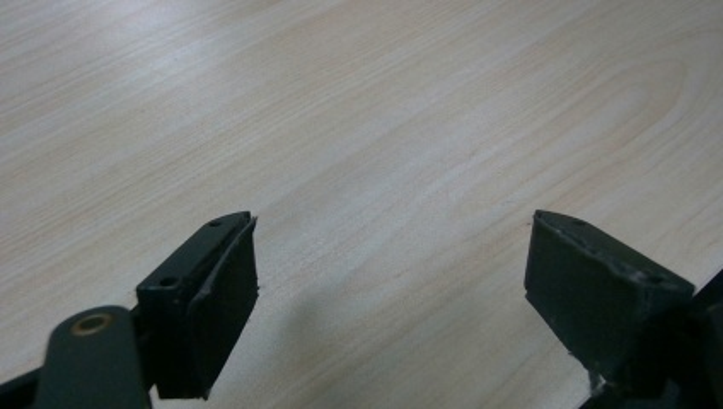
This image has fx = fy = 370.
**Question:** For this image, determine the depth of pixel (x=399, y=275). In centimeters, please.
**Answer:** 12.7 centimeters

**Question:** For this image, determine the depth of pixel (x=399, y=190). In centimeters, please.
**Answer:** 14.3 centimeters

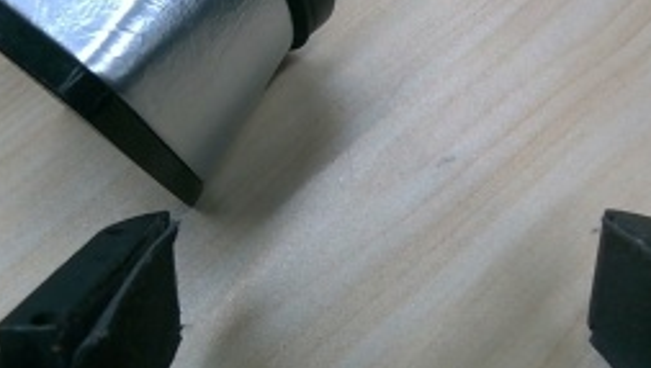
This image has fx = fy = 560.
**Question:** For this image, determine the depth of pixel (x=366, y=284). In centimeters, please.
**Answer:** 11.7 centimeters

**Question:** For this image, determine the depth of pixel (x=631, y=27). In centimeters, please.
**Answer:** 13.8 centimeters

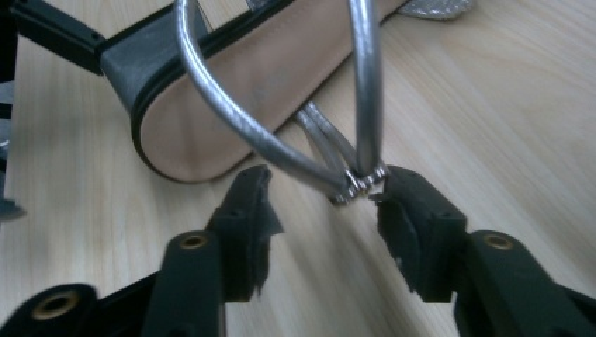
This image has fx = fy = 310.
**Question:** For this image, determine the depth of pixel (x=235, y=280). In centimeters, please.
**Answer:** 6.9 centimeters

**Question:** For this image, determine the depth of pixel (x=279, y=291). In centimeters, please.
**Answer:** 11.3 centimeters

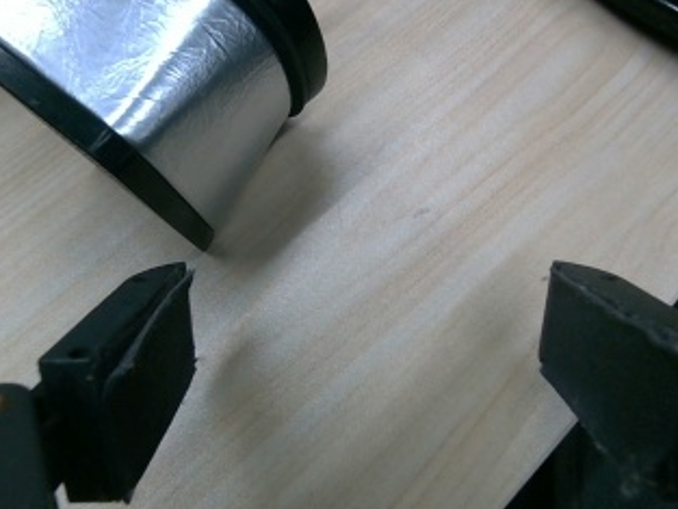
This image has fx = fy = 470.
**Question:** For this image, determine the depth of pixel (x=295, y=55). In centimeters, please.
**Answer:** 10.3 centimeters

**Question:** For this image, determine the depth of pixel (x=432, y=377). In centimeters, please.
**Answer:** 11.0 centimeters

